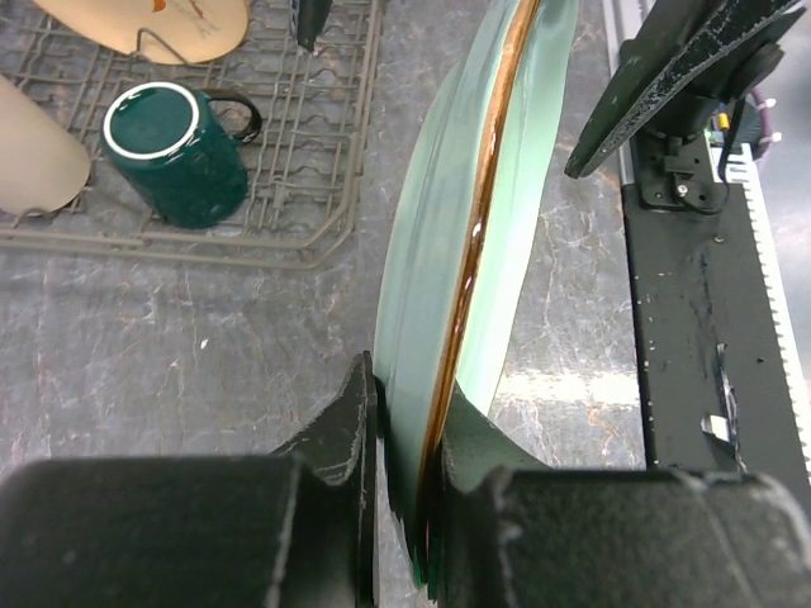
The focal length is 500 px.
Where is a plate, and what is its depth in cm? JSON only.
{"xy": [482, 228], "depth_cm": 8.3}
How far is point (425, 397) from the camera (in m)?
0.088
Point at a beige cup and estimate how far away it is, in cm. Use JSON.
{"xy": [32, 152], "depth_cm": 38.6}
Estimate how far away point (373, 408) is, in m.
0.103
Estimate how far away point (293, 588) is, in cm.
4.5
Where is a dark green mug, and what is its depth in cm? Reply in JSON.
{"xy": [179, 152], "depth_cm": 35.3}
